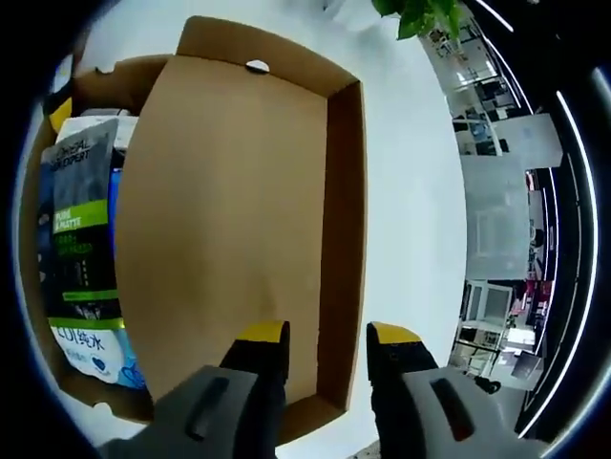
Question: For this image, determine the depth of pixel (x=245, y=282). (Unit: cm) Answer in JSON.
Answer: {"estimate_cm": 12.5}

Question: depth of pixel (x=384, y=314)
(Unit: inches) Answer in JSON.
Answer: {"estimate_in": 12.3}

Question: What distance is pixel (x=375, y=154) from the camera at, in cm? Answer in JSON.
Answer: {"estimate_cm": 30.4}

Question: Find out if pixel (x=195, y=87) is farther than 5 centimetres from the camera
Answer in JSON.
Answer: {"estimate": true}

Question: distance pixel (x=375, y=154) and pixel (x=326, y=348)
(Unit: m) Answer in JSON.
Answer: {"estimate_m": 0.287}

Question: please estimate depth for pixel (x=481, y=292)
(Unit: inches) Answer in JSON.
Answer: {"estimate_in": 60.6}

